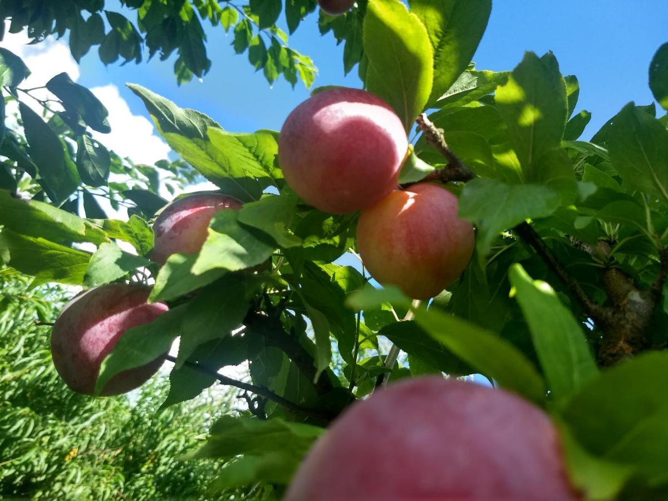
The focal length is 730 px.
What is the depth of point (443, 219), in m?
0.30
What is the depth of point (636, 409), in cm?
18.0
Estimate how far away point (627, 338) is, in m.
0.29
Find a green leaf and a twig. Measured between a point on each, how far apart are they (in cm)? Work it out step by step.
Green leaf: at (465, 343), depth ~ 19.4 cm
Twig: at (521, 229), depth ~ 30.5 cm
Offset in the image plane ~ 5.5 cm
Depth offset = 30.5 - 19.4 = 11.1 cm
Distance = sqrt(offset in the image plane**2 + depth offset**2) = sqrt(5.5**2 + 11.1**2) = 12.4 cm
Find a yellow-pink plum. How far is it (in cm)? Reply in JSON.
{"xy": [343, 150], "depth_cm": 28.6}
